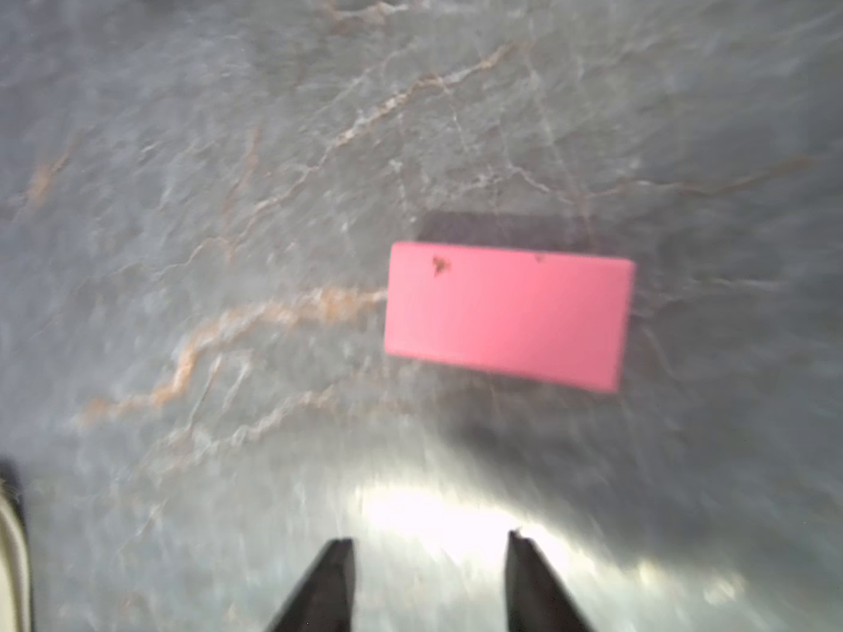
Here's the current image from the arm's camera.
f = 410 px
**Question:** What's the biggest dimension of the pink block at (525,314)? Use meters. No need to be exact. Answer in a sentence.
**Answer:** Along its longest axis, the pink block at (525,314) measures 0.06 m.

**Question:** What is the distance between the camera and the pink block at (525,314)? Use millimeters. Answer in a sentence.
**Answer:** Relative to the camera, the pink block at (525,314) sits at a depth of 100 mm.

